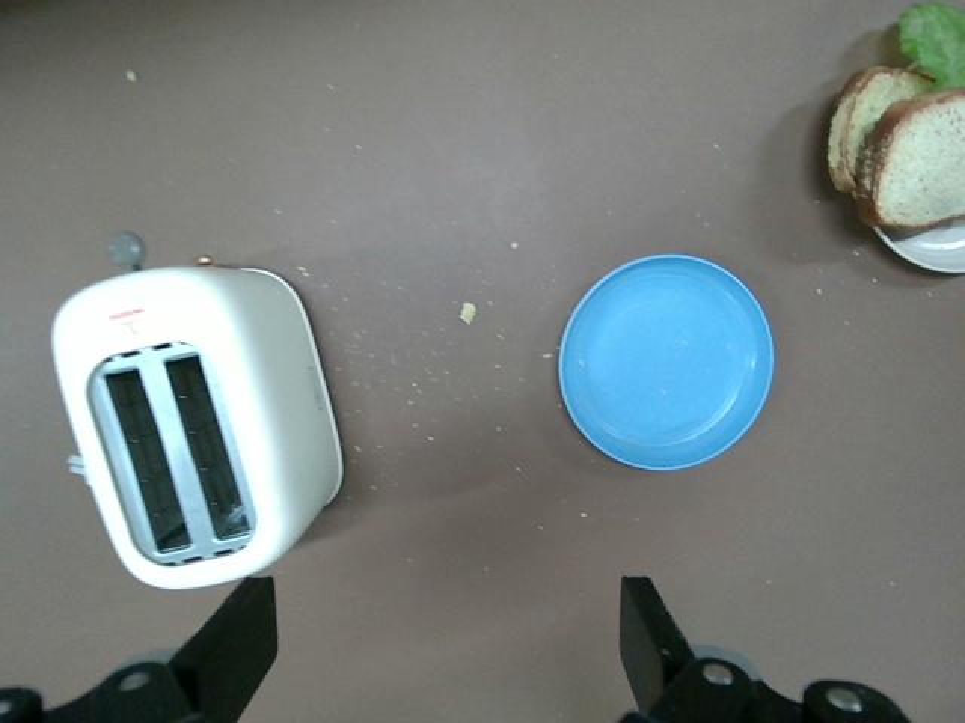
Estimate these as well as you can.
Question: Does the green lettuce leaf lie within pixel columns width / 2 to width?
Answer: Yes

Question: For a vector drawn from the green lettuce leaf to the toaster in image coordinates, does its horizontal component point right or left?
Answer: Left

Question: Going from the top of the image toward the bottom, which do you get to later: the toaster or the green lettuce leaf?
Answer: The toaster

